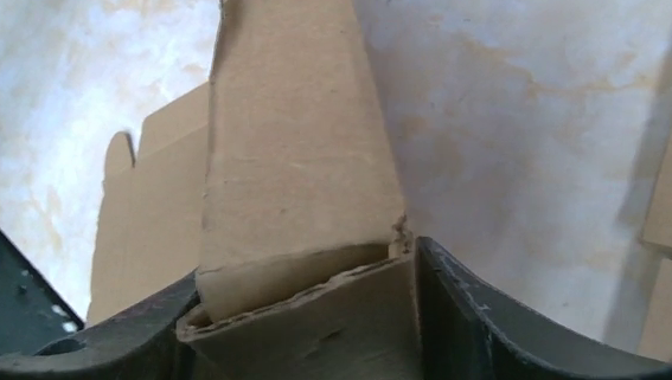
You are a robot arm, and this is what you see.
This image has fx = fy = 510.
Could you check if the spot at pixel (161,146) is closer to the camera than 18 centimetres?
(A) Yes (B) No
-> B
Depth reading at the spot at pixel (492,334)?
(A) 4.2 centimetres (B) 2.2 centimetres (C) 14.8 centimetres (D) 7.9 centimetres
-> D
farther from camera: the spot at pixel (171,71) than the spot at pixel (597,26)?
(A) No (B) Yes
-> B
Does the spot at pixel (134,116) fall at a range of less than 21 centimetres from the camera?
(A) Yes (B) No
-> B
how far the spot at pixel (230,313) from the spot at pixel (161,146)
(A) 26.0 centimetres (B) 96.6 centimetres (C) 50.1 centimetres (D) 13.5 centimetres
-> A
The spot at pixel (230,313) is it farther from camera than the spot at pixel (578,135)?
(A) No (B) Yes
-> A
